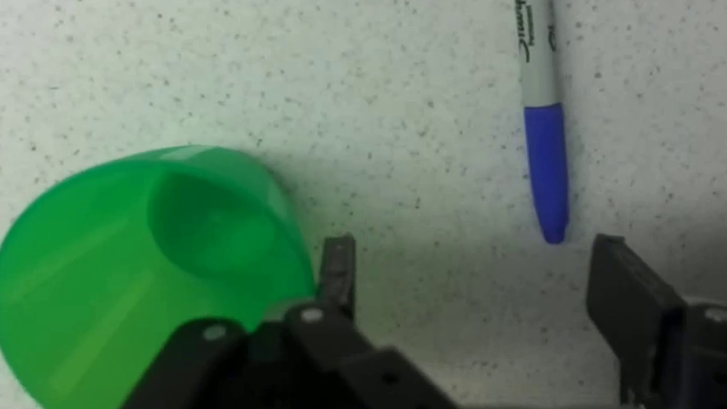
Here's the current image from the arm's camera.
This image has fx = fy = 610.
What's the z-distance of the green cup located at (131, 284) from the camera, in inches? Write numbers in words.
eight inches
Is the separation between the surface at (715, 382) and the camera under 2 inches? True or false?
false
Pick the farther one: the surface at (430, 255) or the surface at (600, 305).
the surface at (430, 255)
